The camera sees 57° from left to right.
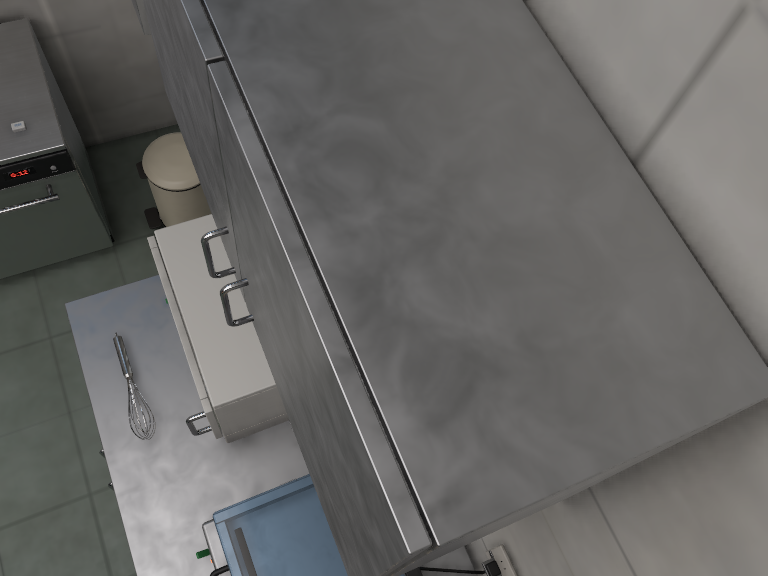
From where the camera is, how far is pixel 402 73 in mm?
646

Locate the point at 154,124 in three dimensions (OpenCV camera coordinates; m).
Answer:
(-0.975, -0.694, 2.992)

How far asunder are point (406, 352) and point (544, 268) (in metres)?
0.138

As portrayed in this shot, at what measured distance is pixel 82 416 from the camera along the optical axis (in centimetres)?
246.3

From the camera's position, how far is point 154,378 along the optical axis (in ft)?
5.498

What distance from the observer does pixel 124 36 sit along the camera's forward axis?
2.541 metres

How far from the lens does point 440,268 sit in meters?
0.561

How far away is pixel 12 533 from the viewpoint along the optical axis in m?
2.277

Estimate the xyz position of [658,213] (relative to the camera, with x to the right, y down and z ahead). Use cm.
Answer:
(23.7, -6.4, 60.8)

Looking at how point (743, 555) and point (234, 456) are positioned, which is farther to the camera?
point (234, 456)

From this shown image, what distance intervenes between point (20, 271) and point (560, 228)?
2443mm

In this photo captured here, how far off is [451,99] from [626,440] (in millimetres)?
329

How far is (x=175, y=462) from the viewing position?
1.597 metres

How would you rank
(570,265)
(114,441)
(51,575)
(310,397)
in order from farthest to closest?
(51,575), (114,441), (310,397), (570,265)

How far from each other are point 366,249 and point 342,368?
102 millimetres

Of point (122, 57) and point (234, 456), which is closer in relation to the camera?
point (234, 456)

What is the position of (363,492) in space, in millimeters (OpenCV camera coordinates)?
(-16, 164, 565)

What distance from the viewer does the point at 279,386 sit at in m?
0.992

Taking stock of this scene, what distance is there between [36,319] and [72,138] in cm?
68.7

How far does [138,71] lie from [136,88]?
0.090 meters

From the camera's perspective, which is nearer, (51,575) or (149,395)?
(149,395)

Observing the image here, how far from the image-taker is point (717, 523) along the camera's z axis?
0.686 meters

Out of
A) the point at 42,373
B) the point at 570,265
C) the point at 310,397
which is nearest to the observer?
the point at 570,265
